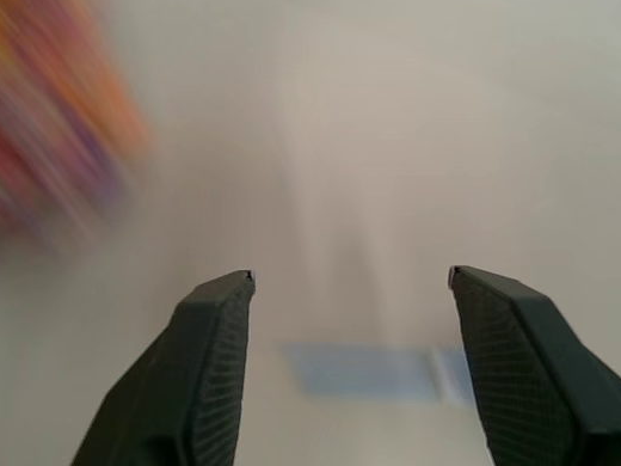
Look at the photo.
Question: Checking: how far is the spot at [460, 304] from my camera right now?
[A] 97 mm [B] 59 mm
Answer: A

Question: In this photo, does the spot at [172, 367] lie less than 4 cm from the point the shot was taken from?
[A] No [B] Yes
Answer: A

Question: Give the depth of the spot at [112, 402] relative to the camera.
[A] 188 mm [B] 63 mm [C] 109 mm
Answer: B

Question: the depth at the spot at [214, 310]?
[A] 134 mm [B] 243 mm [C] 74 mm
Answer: C

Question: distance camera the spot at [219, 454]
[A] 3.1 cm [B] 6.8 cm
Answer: B

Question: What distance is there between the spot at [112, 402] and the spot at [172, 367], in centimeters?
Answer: 0.9 cm.

